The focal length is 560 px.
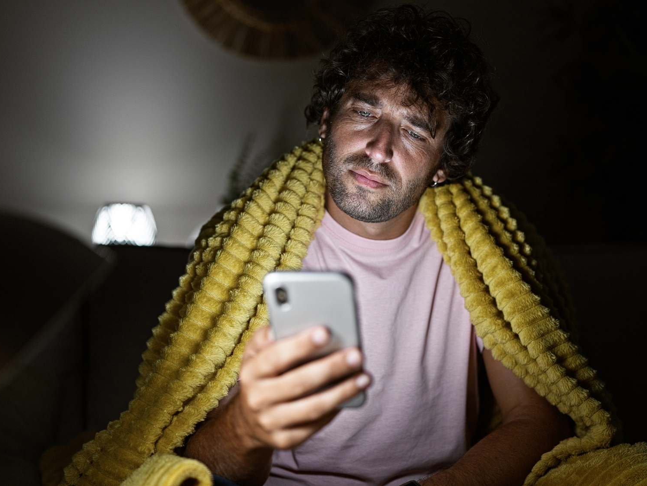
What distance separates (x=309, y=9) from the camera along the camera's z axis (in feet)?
8.71

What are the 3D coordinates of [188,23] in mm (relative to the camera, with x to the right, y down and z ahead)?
(-635, -1034, 2668)

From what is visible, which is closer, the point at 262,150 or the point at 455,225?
the point at 455,225

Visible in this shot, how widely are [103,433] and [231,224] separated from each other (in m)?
0.47

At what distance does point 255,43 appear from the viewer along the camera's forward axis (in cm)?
272

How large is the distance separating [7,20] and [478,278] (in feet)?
8.15

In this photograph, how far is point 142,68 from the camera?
268cm

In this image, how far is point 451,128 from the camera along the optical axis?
1.33 metres

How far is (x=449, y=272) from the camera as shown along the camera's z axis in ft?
4.15

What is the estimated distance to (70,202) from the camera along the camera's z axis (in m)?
2.74

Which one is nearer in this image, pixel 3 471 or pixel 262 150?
pixel 3 471

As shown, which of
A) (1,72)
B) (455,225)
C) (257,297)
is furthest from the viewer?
(1,72)

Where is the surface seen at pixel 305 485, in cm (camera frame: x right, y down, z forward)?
(-4, 49, 113)

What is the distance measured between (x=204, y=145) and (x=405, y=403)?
1941 mm

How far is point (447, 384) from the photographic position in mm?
1220

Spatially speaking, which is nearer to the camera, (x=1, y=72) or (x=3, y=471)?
(x=3, y=471)

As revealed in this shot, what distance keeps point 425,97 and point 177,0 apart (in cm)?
185

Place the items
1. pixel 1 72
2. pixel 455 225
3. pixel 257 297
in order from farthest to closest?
pixel 1 72, pixel 455 225, pixel 257 297

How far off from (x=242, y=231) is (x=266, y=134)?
1.73 metres

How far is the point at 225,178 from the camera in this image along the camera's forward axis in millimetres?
2798

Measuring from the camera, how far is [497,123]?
9.11 feet

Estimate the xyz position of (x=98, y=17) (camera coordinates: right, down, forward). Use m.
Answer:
(-1.04, -1.04, 2.63)

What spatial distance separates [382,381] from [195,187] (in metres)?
1.87
